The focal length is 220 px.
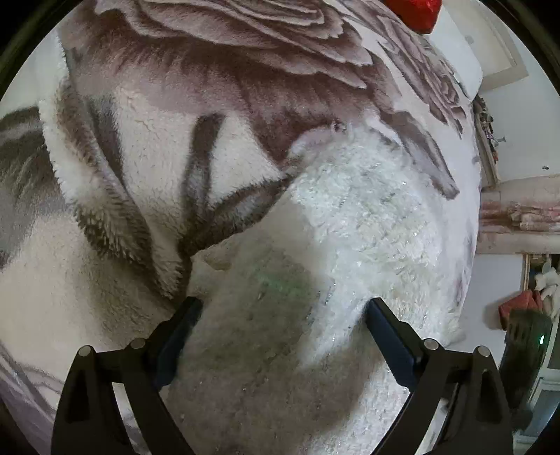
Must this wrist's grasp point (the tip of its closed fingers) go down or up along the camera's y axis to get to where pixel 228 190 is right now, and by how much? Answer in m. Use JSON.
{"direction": "up", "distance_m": 0.067}

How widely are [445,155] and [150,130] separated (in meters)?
0.45

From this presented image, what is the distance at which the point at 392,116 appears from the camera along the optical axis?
223mm

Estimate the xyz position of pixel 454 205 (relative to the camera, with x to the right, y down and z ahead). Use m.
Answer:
(0.331, -0.064, 0.300)

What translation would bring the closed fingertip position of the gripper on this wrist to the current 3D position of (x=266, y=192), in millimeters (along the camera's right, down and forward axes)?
(-7, -68, 15)

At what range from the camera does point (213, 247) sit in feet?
0.41

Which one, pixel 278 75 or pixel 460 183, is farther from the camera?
pixel 460 183

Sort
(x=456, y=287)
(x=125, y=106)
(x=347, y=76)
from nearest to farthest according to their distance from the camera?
(x=125, y=106)
(x=347, y=76)
(x=456, y=287)

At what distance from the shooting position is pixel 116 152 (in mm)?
99

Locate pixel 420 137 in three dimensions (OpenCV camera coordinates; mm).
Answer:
(226, -162, 258)

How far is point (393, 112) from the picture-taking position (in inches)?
8.88

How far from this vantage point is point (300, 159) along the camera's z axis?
0.16 metres

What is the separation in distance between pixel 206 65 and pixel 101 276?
16.8cm

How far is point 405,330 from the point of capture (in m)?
0.08

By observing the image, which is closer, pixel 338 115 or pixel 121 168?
pixel 121 168

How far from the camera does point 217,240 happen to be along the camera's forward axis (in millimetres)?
132

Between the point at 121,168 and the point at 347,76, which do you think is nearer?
the point at 121,168

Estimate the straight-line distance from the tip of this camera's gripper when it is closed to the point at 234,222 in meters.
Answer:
0.05

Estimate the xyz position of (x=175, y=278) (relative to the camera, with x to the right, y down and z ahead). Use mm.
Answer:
(-61, 23, 118)

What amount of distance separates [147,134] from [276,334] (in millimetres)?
143

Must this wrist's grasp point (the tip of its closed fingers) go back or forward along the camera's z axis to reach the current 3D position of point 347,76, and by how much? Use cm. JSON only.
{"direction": "forward", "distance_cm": 5.8}

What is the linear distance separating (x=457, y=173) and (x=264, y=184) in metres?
0.44

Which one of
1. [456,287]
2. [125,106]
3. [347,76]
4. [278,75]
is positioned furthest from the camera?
[456,287]

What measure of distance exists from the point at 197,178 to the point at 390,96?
28.5cm

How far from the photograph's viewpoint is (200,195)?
126 mm

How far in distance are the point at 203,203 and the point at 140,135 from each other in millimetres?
64

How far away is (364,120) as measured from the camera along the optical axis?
0.20 m
